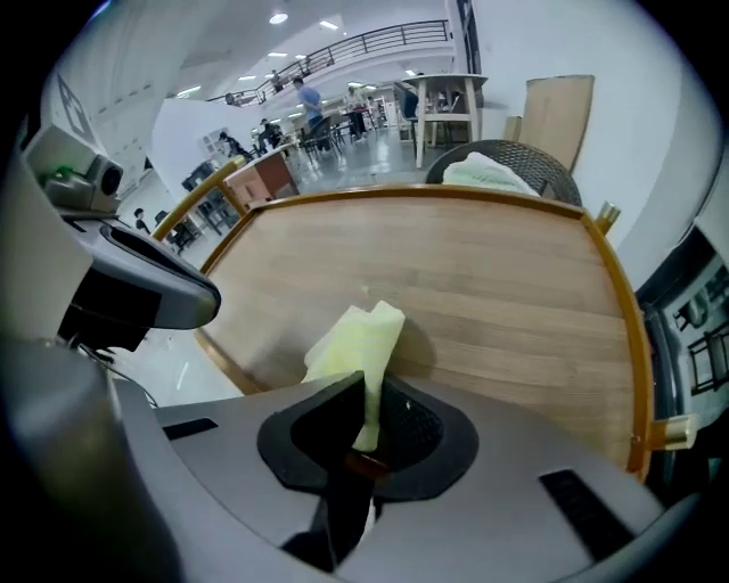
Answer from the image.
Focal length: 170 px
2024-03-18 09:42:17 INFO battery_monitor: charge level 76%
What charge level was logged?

76%

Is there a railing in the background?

Yes, on the upper level

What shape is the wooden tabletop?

Roughly rectangular

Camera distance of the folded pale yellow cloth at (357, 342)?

~119mm

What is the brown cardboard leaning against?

The white wall

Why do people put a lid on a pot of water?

A lid traps heat so the water boils faster.

